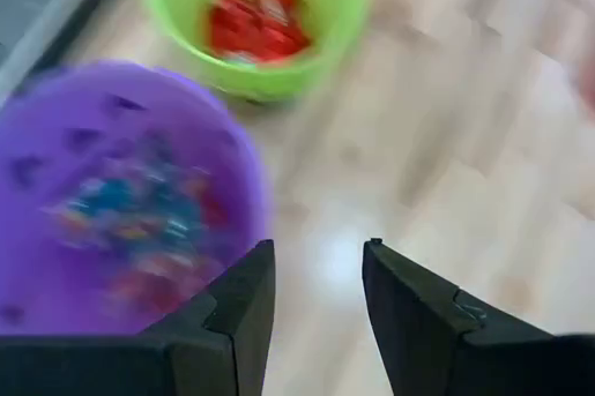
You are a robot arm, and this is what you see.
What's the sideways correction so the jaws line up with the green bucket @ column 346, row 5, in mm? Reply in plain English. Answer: The left/right gap between the gripper fingers and the green bucket @ column 346, row 5 measures 34 millimetres right.
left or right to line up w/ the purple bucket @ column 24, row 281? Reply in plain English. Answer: Compared with the jaws, the purple bucket @ column 24, row 281 is off to the left.
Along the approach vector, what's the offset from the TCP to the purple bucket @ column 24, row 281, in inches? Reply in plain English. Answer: The purple bucket @ column 24, row 281 lies ahead of the gripper tips, along the gripper axis, by 4.1 inches.
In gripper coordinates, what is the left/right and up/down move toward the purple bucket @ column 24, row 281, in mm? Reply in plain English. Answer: The in-plane displacement from the gripper axis to the purple bucket @ column 24, row 281 amounts to 176 millimetres left and 78 millimetres down.
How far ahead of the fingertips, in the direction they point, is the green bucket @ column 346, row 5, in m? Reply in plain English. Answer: In the pointing direction, the distance still to close between the jaws and the green bucket @ column 346, row 5 is 0.218 metres.
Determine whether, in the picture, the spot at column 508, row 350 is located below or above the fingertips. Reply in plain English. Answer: In the picture, the spot at column 508, row 350 is below the fingertips.
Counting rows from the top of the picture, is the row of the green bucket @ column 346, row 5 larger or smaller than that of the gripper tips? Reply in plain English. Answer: The row number is smaller for the green bucket @ column 346, row 5.
